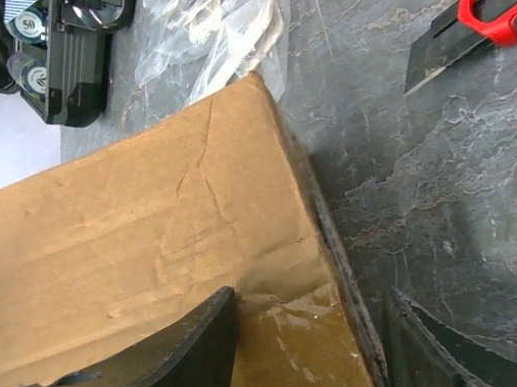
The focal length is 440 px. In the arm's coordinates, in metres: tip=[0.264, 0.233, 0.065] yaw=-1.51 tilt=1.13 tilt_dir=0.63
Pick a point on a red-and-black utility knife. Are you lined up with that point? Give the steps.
Red-and-black utility knife: at (505, 22)
Going straight down, the gripper lands at: (307, 296)
Gap right in the picture ~ 0.049 m
Gap up in the picture ~ 0.086 m
Picture right, in the arm's axes = (cos(yaw), sin(yaw)) = (cos(-1.51), sin(-1.51)) = (0.061, -0.998)
Picture up, in the arm's axes = (-sin(yaw), cos(yaw)) = (0.998, 0.061)
Move = gap right * picture right + gap up * picture up = 0.049 * (0.061, -0.998) + 0.086 * (0.998, 0.061) = (0.089, -0.044) m
New position = tip + move = (0.264, 0.233) + (0.089, -0.044) = (0.353, 0.189) m
Distance to move = sqrt(0.089**2 + (-0.044)**2) = 0.099 m
Lined up (within 0.02 m)? 0.099 >= 0.02, so no
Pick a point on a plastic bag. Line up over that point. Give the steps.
Plastic bag: at (226, 31)
Going straight down, the gripper lands at: (307, 296)
Gap right in the picture ~ -0.138 m
Gap up in the picture ~ 0.152 m
Picture right, in the arm's axes = (cos(yaw), sin(yaw)) = (cos(-1.51), sin(-1.51)) = (0.061, -0.998)
Picture up, in the arm's axes = (-sin(yaw), cos(yaw)) = (0.998, 0.061)
Move = gap right * picture right + gap up * picture up = -0.138 * (0.061, -0.998) + 0.152 * (0.998, 0.061) = (0.143, 0.147) m
New position = tip + move = (0.264, 0.233) + (0.143, 0.147) = (0.407, 0.380) m
Distance to move = sqrt(0.143**2 + 0.147**2) = 0.205 m
Lined up before moving (within 0.02 m)? 0.205 >= 0.02, so no
